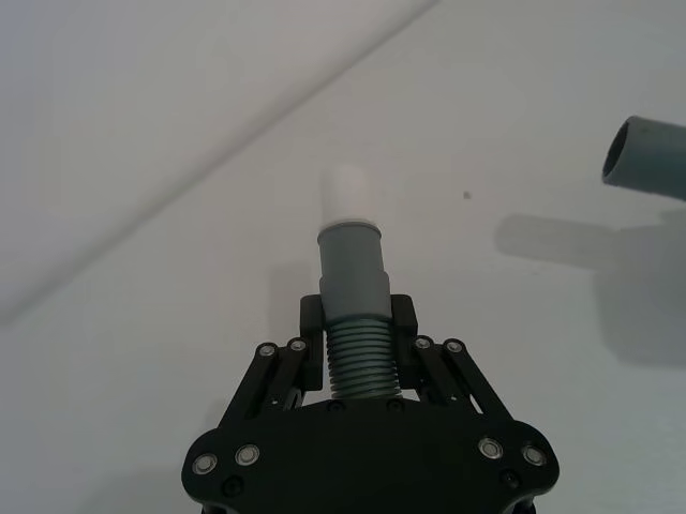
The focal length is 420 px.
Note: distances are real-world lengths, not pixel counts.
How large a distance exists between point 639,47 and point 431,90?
0.15 metres

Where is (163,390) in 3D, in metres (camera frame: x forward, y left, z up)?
(0.169, 0.072, -0.053)

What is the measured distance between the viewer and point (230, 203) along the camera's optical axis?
0.22 metres

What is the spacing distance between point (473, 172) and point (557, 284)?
0.238 ft

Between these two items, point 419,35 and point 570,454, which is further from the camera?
point 419,35

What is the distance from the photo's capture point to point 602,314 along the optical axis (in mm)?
177

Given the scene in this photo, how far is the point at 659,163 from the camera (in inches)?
5.29

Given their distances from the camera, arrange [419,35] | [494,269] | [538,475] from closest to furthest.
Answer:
[538,475] → [494,269] → [419,35]

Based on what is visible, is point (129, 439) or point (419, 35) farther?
point (419, 35)

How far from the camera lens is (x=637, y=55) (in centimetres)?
27.7

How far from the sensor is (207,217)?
0.709 feet

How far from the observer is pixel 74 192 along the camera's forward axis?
0.788 ft

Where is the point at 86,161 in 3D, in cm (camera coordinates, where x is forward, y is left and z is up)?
(25.3, 15.5, 5.9)

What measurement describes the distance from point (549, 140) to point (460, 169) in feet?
0.18

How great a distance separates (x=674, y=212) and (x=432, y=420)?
192mm

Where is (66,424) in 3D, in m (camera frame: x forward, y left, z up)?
(0.161, 0.106, -0.064)

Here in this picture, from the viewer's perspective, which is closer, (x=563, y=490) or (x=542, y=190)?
(x=563, y=490)

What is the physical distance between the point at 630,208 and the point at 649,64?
13.2 centimetres

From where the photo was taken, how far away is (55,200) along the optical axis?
0.779ft

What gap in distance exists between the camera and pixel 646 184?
14.1 centimetres

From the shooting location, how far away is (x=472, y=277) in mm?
187

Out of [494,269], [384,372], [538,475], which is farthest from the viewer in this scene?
[494,269]

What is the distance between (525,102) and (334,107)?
11.6cm
